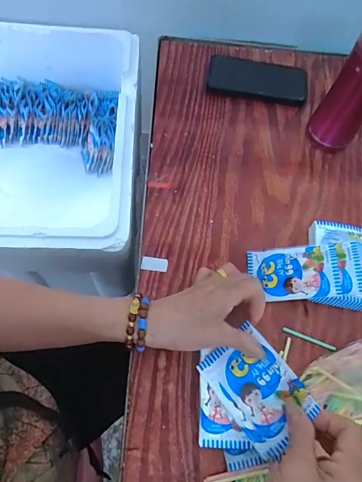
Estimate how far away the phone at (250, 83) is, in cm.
56.4
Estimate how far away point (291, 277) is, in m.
0.40
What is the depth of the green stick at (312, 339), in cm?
39.8
